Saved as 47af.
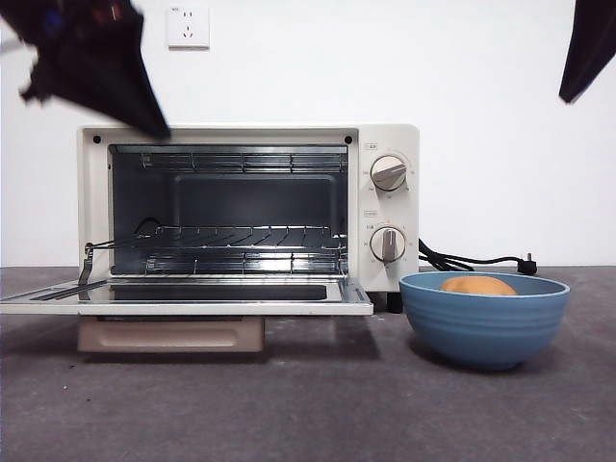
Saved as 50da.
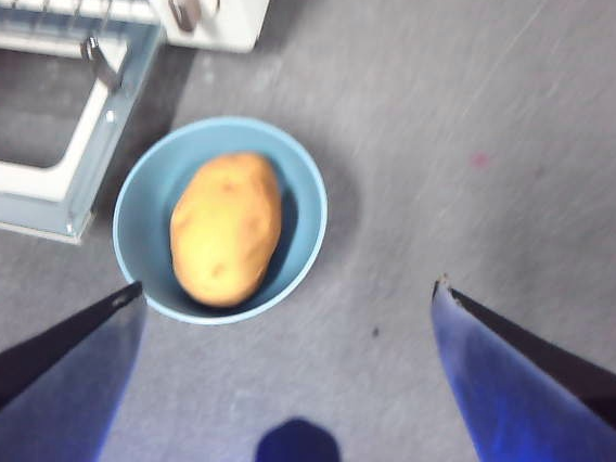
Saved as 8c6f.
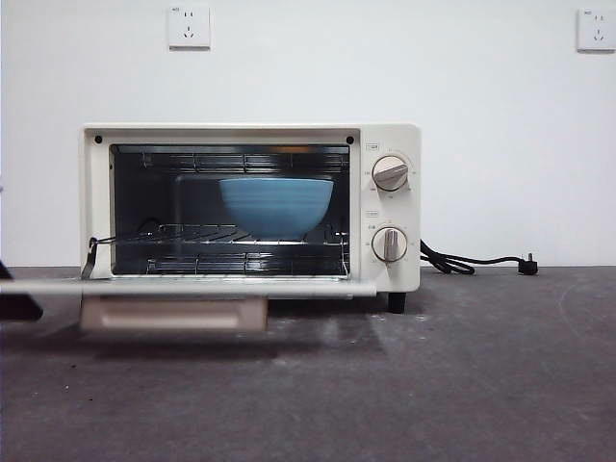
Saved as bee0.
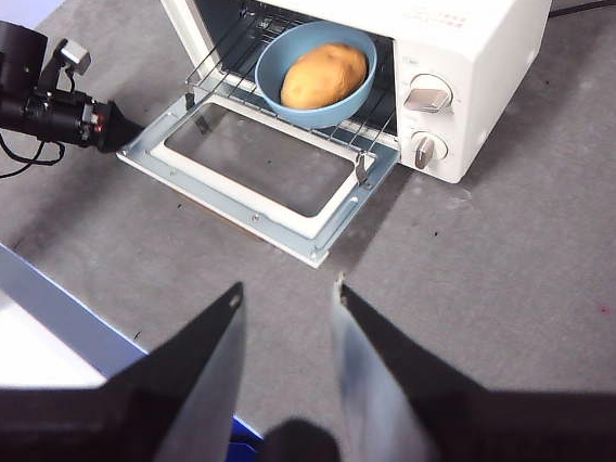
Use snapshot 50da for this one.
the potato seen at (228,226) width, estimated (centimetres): 6.4
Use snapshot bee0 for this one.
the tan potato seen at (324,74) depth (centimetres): 46.3
